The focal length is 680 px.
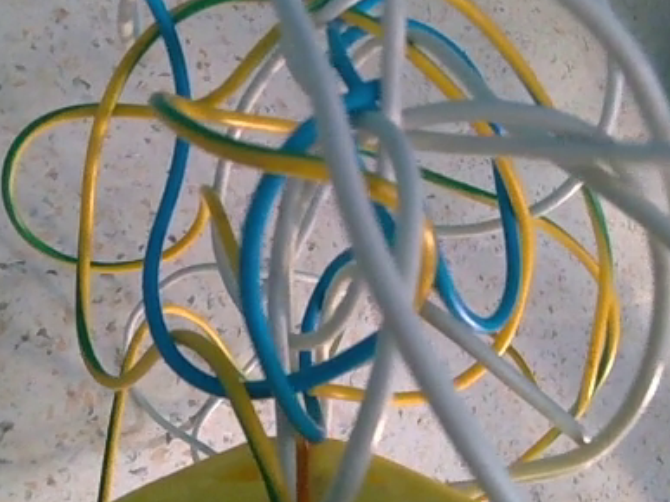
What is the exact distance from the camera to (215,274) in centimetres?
18.2

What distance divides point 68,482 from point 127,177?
0.074 meters

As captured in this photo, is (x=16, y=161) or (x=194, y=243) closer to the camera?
(x=16, y=161)

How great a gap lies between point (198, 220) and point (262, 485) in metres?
0.106

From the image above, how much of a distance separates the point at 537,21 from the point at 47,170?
0.271 m

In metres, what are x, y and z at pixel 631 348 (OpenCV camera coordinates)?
(0.140, 0.046, 0.331)

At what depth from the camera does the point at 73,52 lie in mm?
166

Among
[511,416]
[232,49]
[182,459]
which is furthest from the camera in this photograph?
[511,416]

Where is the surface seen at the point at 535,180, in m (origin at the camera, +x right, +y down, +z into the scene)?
(0.089, -0.031, 0.305)

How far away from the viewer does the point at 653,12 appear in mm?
459

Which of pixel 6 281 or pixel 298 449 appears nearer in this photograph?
pixel 298 449

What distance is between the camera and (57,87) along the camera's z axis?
0.529 ft

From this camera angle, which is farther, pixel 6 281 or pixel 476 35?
pixel 476 35

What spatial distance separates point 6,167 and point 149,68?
52mm

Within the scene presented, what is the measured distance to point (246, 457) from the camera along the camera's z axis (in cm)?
8.4

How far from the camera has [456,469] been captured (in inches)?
9.02

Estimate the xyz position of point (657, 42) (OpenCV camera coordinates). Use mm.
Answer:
(211, -137, 452)

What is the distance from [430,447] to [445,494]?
153 millimetres

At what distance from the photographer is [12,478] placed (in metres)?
0.137

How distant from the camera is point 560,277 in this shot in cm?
30.1

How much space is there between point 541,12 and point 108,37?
24.9 centimetres

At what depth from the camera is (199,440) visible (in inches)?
6.61

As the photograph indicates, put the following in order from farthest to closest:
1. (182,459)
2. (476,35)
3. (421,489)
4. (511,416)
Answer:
(476,35) > (511,416) > (182,459) > (421,489)
